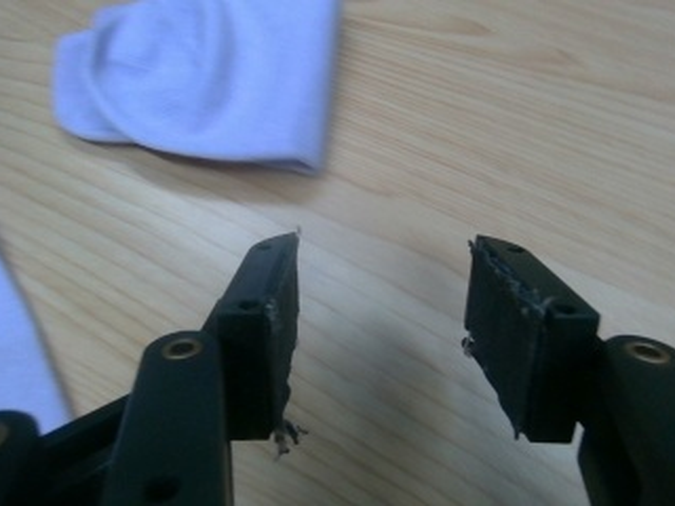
Operator: which of the point at (43, 395) and the point at (408, 211) does the camera see from farther away
Robot: The point at (408, 211)
Operator: which of the point at (323, 460) and the point at (553, 165) does the camera see from farther away
Robot: The point at (553, 165)
Operator: which of the point at (344, 310) and the point at (190, 161) does the camera see from farther away
Robot: The point at (190, 161)
Operator: Give me the depth of the point at (471, 424). Answer in centimeters.
Robot: 11.4 cm
